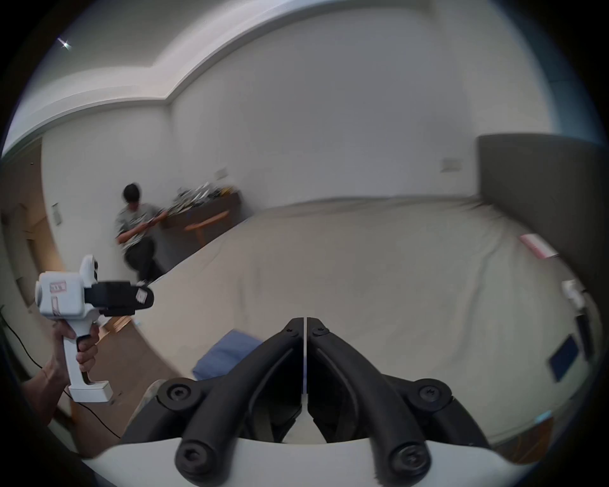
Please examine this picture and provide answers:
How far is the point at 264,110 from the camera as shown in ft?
4.271

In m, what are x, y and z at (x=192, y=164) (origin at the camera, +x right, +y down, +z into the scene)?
(-1.434, -1.020, 1.865)

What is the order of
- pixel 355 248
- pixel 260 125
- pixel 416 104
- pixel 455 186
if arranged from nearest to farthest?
pixel 355 248
pixel 416 104
pixel 455 186
pixel 260 125

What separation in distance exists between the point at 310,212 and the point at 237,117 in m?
1.248

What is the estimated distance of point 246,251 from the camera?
0.886 metres

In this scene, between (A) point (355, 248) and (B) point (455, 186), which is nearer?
(A) point (355, 248)

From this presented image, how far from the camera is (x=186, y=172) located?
1963mm

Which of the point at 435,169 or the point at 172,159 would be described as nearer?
the point at 435,169

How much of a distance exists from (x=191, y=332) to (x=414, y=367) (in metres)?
0.572

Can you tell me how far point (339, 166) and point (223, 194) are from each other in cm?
117.9

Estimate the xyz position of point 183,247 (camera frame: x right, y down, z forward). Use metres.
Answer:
(-1.628, 0.045, 2.062)

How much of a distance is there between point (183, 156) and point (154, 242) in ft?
4.427

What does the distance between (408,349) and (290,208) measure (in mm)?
1368

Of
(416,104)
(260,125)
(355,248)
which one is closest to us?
(355,248)

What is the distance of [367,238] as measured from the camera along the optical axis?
751 mm

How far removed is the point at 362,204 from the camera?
1.215 meters

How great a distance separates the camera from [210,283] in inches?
25.99

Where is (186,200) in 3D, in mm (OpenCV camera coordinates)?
(-1329, -484, 1712)

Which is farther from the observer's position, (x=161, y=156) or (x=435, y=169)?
(x=161, y=156)

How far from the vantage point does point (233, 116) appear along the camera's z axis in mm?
1413

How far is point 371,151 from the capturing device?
3.924 feet

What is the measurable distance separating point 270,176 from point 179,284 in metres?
1.245

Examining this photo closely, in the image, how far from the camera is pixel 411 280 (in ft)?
1.489
